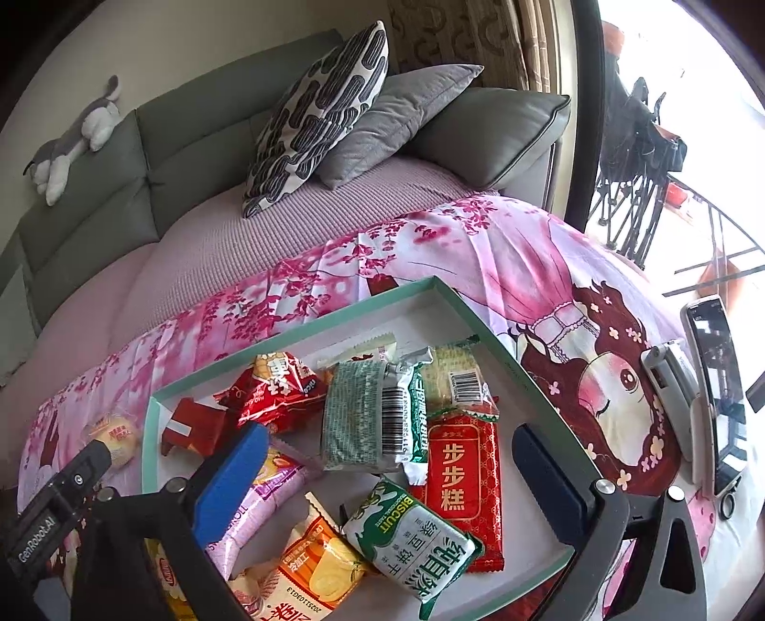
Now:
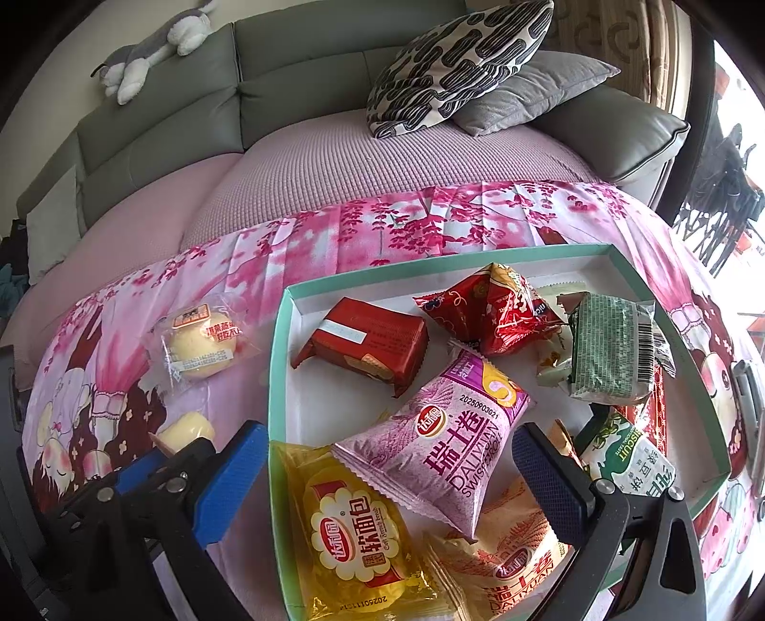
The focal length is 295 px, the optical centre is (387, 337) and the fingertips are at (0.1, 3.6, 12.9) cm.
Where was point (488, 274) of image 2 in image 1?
[253, 368]
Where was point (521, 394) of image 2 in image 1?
[288, 469]
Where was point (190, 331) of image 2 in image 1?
[102, 434]
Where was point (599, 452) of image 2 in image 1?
[357, 523]
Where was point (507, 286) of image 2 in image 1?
[259, 378]
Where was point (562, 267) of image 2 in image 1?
[381, 318]
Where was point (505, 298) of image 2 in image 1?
[255, 390]
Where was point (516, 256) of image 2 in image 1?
[323, 325]
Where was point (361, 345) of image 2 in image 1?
[188, 437]
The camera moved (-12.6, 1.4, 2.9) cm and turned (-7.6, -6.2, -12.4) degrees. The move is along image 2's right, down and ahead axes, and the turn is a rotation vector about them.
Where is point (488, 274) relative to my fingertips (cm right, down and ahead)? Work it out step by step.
Match in image 1: (253, 368)
Lens distortion: too large to triangulate
Estimated depth: about 16.0 cm
Right of the camera: about 5.8 cm
Down from the camera: about -3.6 cm
From the fingertips = (right, down, depth) - fingertips = (5.8, -3.6, 16.0) - (0.1, 3.6, 12.9) = (5.7, -7.2, 3.1) cm
If I closed now, would that point be between the fingertips? no
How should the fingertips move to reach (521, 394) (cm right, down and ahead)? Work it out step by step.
Match in image 1: (288, 469)
Lens distortion: too large to triangulate
Estimated depth: about 13.9 cm
Right of the camera: about 6.9 cm
Down from the camera: about 3.0 cm
From the fingertips = (right, down, depth) - fingertips = (6.9, 3.0, 13.9) - (0.1, 3.6, 12.9) = (6.8, -0.6, 1.0) cm
If I closed now, would that point be between the fingertips? no
